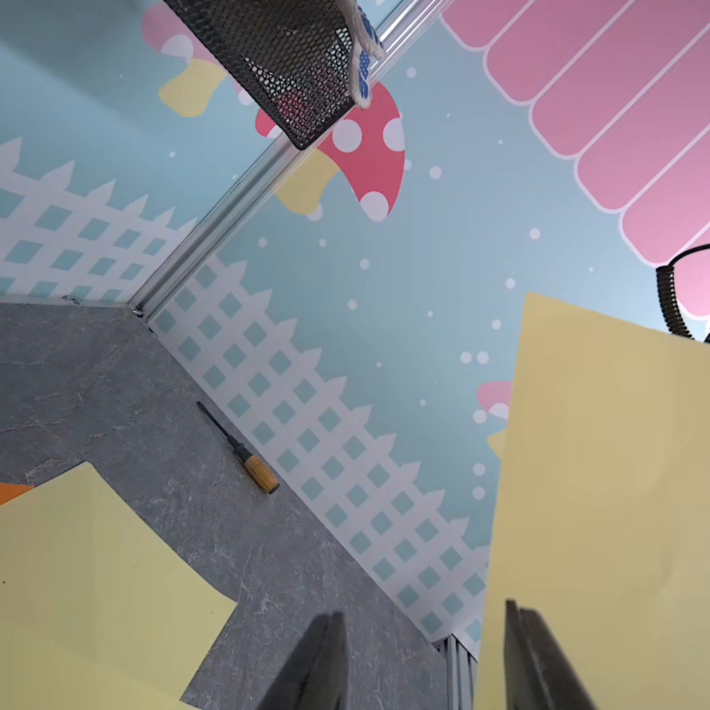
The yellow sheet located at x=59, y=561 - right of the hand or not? no
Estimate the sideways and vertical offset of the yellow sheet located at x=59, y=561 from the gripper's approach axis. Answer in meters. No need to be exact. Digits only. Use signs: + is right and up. -0.27, -0.19
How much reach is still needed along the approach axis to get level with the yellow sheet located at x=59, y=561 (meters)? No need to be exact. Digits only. 0.20
